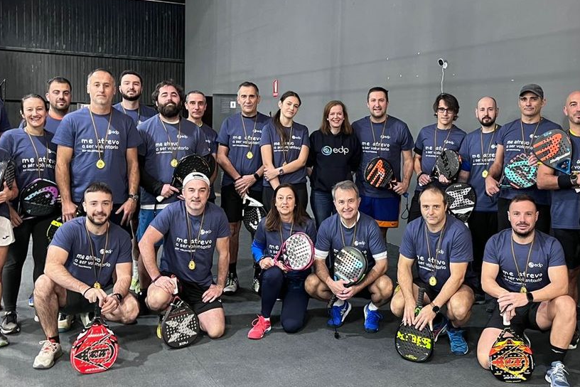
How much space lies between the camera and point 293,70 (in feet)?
28.6

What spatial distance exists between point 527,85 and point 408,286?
1917 millimetres

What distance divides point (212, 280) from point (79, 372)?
1034 millimetres

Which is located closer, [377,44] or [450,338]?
[450,338]

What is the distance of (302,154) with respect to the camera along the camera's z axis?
15.5ft

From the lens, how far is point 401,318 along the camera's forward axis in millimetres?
3828

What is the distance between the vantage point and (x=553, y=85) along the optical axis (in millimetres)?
4562

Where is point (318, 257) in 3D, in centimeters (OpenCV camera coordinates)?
(19, 42, 395)

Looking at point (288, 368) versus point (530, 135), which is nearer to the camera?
point (288, 368)

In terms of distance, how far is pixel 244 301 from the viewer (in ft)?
15.3

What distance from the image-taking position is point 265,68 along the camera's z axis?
9622mm

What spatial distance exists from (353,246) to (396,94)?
3065 mm

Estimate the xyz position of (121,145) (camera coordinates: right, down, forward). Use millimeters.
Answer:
(-1116, -322, 4015)

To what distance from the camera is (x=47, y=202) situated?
3876 mm

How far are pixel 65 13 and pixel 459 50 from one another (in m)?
11.6

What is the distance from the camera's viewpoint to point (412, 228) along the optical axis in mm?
3715

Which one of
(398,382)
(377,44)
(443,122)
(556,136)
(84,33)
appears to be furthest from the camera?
(84,33)

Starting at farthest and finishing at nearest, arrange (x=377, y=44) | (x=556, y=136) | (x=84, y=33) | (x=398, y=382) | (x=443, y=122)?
(x=84, y=33)
(x=377, y=44)
(x=443, y=122)
(x=556, y=136)
(x=398, y=382)

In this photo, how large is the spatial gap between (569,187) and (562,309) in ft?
2.95

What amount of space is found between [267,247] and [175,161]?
959mm

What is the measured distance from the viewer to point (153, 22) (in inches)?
600

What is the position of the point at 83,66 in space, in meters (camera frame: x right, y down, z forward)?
(-4.96, -3.07, 14.59)

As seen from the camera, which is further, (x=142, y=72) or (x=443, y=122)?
(x=142, y=72)
